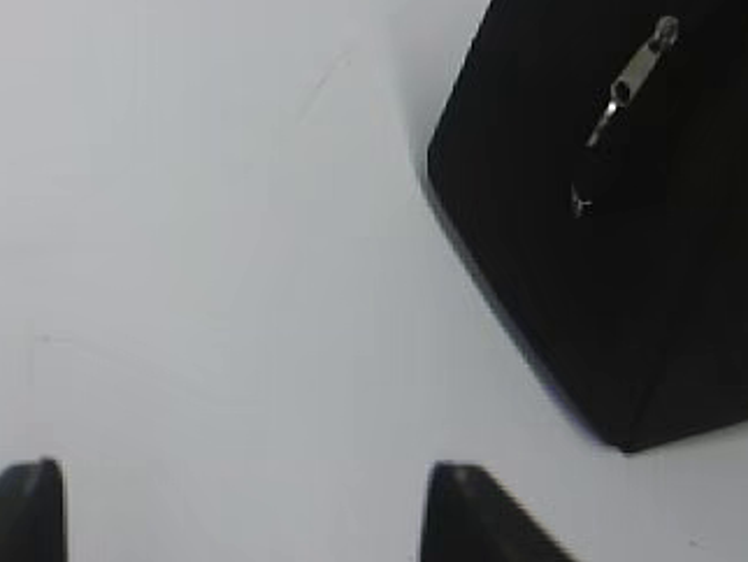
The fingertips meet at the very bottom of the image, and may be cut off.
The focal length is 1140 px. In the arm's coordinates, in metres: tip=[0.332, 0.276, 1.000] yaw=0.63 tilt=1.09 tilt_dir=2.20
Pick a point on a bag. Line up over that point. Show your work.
Bag: at (707, 228)
Where the gripper would land: below the image
Offset right in the image ≈ 0.141 m
Offset up in the image ≈ 0.178 m
Image right, in the arm's axes = (cos(yaw), sin(yaw)) = (cos(0.63), sin(0.63)) = (0.808, 0.589)
Image up, in the arm's axes = (-sin(yaw), cos(yaw)) = (-0.589, 0.808)
Move = offset right × image right + offset up × image up = 0.141 × (0.808, 0.589) + 0.178 × (-0.589, 0.808) = (0.009, 0.227) m
New position = tip + move = (0.332, 0.276) + (0.009, 0.227) = (0.341, 0.503) m
Length of the move = √(0.009² + 0.227²) = 0.227 m
Lined up before moving (within 0.02 m)? 0.227 ≥ 0.02, so no
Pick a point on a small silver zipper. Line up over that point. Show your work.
Small silver zipper: at (633, 89)
Where the gripper would land: below the image
Offset right in the image ≈ 0.120 m
Offset up in the image ≈ 0.212 m
Image right, in the arm's axes = (cos(yaw), sin(yaw)) = (cos(0.63), sin(0.63)) = (0.808, 0.589)
Image up, in the arm's axes = (-sin(yaw), cos(yaw)) = (-0.589, 0.808)
Move = offset right × image right + offset up × image up = 0.120 × (0.808, 0.589) + 0.212 × (-0.589, 0.808) = (-0.028, 0.242) m
New position = tip + move = (0.332, 0.276) + (-0.028, 0.242) = (0.304, 0.518) m
Length of the move = √((-0.028)² + 0.242²) = 0.244 m
Lined up before moving (within 0.02 m)? 0.244 ≥ 0.02, so no
